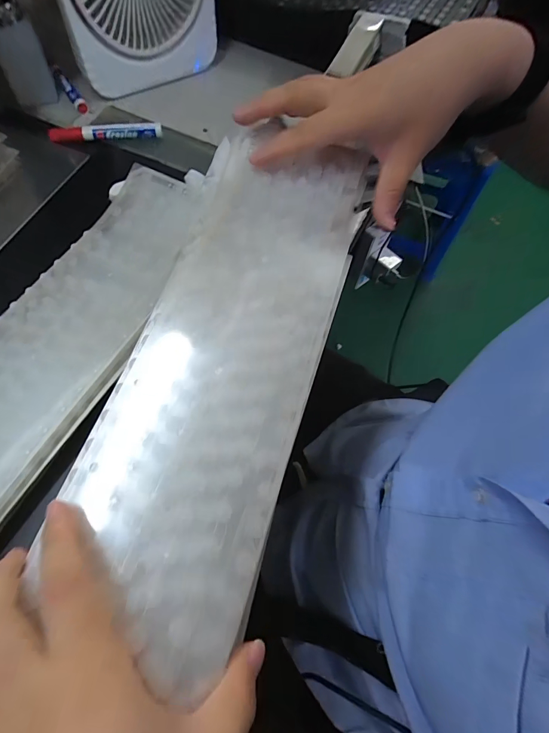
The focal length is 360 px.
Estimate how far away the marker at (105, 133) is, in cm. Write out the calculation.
Edges: (48, 136), (162, 129)
Actual size across the line of sight ≈ 14.6 cm
Size in pixels = sqrt((162 - 48)^2 + (136 - 129)^2) = 114 px
Depth = focal length * actual size / size in pixels = 360 * 14.6 / 114 = 46.1 cm
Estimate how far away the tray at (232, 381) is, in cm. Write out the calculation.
Edges: (343, 151), (187, 706)
Actual size across the line of sight ≈ 38.9 cm
Size in pixels = sqrt((343 - 187)^2 + (706 - 151)^2) = 577 px
Depth = focal length * actual size / size in pixels = 360 * 38.9 / 577 = 24.3 cm
